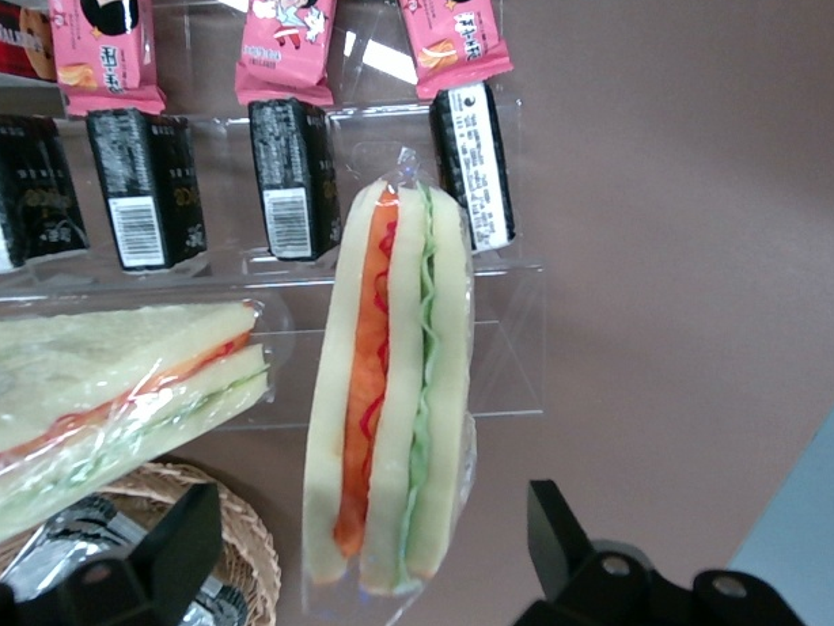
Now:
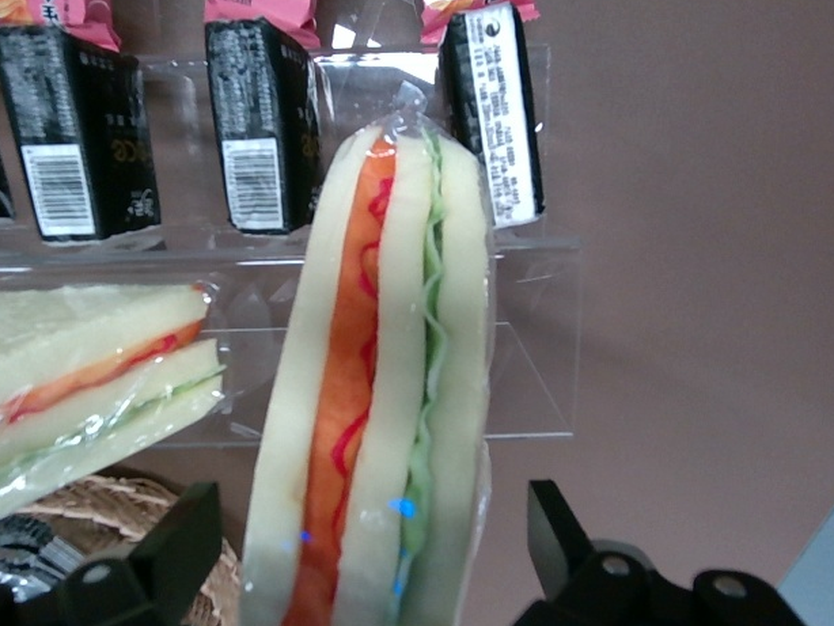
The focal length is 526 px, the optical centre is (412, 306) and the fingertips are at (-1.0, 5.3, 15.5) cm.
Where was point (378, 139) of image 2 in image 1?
[384, 191]
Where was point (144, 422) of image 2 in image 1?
[210, 410]
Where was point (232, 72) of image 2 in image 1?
[270, 139]
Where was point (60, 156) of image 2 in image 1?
[138, 206]
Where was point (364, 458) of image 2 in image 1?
[382, 426]
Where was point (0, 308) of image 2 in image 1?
[102, 326]
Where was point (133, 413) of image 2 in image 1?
[202, 403]
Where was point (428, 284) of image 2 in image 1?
[424, 302]
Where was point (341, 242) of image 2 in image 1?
[360, 272]
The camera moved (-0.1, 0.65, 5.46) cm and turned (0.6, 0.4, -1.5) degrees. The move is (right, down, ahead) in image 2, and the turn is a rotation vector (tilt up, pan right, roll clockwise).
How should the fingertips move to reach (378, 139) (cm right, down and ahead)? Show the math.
Same point in image 1: (384, 191)
Lens distortion: small
Corrected for the turn = (384, 191) rotated by (-0.6, -0.4, 1.5) degrees = (383, 196)
Shift in y = 196 − 139 = 57 px
Pixels from centre = 196 − 306 = -110 px
Depth = (focal length × move down − pixels from centre × move ahead) / shift = (526 × 0.65 − (-110) × 5.46) / 57 = (341.9 − (-600.6)) / 57 = 942.5 / 57 = 16.5 cm
Right of the camera = (x − centre x) × depth / focal length = (378 − 412) × 16.5 / 526 = -1.1 cm
Down from the camera = (y − centre y) × depth / focal length = (139 − 306) × 16.5 / 526 = -5.2 cm
Offset = (right, down, depth) − fingertips = (-1.1, -5.2, 16.5) − (-1.0, 5.3, 15.5) = (-0.1, -10.5, 1.0) cm
Is that point where the fingertips would close? no
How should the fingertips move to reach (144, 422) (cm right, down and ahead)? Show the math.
Same point in image 1: (210, 410)
Lens distortion: small
Corrected for the turn = (210, 410) rotated by (-0.6, -0.4, 1.5) degrees = (203, 411)
Shift in x = 203 − 144 = 59 px
Pixels from centre = 203 − 412 = -209 px
Depth = (focal length × move right − pixels from centre × move ahead) / shift = (526 × (-0.1) − (-209) × 5.46) / 59 = (-52.6 − (-1141.14)) / 59 = 1088.54 / 59 = 18.4 cm
Right of the camera = (x − centre x) × depth / focal length = (144 − 412) × 18.4 / 526 = -9.4 cm
Down from the camera = (y − centre y) × depth / focal length = (422 − 306) × 18.4 / 526 = 4.1 cm
Offset = (right, down, depth) − fingertips = (-9.4, 4.1, 18.4) − (-1.0, 5.3, 15.5) = (-8.4, -1.2, 2.9) cm
Is that point where the fingertips would close? no
